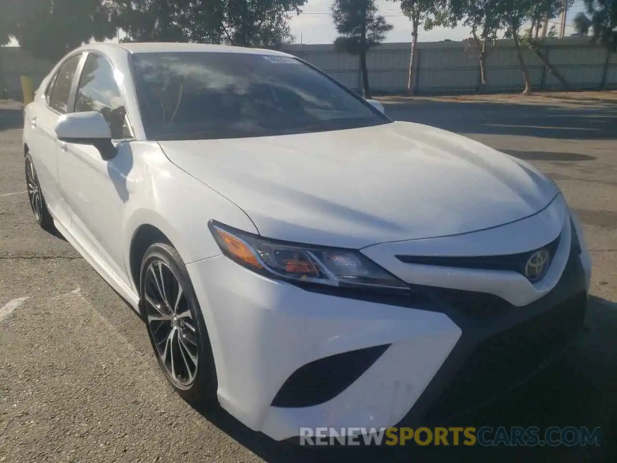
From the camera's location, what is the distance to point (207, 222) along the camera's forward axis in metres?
2.11

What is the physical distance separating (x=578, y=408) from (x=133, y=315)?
97.9 inches

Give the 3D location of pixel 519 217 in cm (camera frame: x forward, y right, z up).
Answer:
(216, 82, 5)

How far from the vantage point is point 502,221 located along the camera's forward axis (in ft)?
6.91

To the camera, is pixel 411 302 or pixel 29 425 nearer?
pixel 411 302

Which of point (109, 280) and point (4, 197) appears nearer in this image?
point (109, 280)

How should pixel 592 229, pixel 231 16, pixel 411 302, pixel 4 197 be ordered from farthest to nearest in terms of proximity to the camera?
pixel 231 16 → pixel 4 197 → pixel 592 229 → pixel 411 302

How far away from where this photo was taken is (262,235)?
1.97 m

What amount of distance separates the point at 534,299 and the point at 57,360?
2376 millimetres

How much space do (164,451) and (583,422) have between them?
1.78 meters

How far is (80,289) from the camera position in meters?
3.83

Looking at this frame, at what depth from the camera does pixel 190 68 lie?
11.0ft

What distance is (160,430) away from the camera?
2.39 meters

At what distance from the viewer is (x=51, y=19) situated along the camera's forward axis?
27.2 meters

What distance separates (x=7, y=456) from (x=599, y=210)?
5440mm

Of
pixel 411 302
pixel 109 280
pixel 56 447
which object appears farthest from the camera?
pixel 109 280

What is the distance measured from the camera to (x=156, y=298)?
2.58 m

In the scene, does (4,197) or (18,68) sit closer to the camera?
(4,197)

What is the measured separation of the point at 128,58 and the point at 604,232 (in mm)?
4144

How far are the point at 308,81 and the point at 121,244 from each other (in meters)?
1.71

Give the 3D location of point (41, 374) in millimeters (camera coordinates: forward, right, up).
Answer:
(2822, -1353, -723)

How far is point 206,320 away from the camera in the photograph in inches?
83.3

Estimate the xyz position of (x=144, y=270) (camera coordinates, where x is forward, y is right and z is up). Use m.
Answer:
(2.59, -0.76, -0.18)
